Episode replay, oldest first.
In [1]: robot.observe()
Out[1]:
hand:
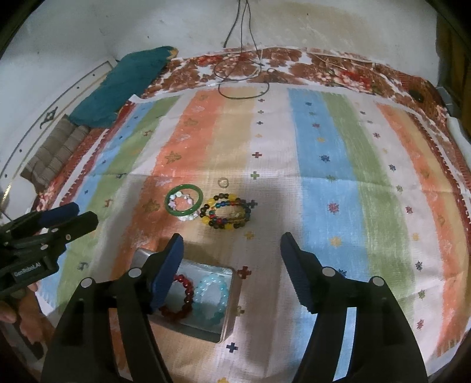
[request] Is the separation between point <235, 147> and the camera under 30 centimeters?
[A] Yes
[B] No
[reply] B
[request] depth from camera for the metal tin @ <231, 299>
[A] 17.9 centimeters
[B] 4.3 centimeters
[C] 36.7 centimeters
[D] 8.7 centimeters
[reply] A
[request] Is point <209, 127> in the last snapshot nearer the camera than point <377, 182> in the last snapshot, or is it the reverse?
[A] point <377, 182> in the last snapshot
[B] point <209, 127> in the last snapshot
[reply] A
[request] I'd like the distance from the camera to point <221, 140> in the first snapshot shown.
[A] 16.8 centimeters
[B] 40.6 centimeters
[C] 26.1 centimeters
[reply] B
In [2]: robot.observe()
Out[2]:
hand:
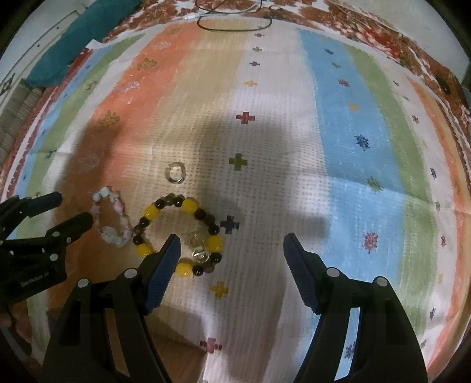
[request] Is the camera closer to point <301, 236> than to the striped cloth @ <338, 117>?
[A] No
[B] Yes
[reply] B
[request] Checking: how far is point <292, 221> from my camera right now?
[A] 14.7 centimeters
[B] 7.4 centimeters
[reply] A
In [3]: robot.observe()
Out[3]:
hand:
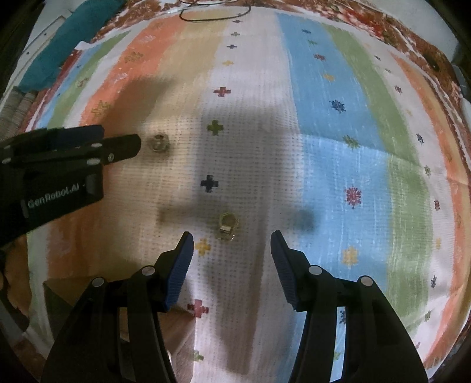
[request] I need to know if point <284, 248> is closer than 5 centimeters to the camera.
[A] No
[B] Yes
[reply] A
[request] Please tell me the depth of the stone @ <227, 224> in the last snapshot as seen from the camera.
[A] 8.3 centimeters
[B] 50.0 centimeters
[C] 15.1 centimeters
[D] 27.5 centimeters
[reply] C
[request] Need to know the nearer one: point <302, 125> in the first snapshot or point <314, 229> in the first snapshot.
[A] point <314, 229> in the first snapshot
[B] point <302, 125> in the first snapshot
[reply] A
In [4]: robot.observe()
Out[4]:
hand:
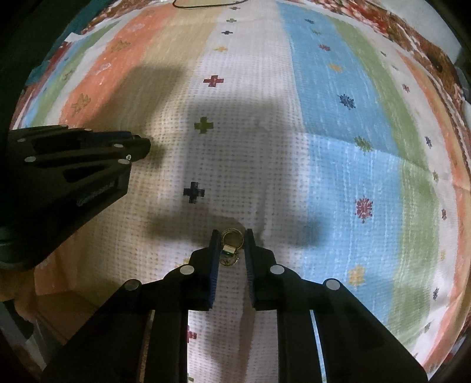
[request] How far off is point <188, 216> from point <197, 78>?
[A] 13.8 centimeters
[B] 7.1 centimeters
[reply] A
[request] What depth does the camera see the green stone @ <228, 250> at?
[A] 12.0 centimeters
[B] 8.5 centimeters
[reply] A
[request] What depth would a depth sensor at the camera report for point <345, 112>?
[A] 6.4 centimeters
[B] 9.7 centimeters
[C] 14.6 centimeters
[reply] C
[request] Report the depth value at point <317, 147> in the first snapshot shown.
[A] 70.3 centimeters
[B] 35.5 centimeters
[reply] B
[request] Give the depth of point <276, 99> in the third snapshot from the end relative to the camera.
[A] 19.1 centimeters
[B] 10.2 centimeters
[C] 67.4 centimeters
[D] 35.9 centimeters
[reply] A
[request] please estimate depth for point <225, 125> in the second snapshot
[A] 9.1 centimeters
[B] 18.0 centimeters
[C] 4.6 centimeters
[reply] B
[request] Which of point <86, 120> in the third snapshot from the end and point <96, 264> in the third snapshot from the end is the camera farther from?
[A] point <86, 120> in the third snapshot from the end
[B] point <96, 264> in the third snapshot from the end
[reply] A
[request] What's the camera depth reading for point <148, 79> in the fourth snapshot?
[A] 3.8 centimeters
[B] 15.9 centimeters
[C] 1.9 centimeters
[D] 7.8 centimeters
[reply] B
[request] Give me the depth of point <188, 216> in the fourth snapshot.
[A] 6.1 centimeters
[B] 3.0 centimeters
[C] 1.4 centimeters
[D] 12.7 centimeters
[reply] D
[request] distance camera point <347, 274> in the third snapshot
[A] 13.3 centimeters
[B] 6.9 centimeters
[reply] A
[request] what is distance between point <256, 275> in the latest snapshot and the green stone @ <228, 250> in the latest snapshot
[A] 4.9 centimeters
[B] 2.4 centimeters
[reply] A
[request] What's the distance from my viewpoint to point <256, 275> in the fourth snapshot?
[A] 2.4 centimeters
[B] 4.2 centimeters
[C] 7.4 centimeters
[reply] C
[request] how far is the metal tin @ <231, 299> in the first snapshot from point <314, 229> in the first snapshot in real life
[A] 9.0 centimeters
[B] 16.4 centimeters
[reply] B
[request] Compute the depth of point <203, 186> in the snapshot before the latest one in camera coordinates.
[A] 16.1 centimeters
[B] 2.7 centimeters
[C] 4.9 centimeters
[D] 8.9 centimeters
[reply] A
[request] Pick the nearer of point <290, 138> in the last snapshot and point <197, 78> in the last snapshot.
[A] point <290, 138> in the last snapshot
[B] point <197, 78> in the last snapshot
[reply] A
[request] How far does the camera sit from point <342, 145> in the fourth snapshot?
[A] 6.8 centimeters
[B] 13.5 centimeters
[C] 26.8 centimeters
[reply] B
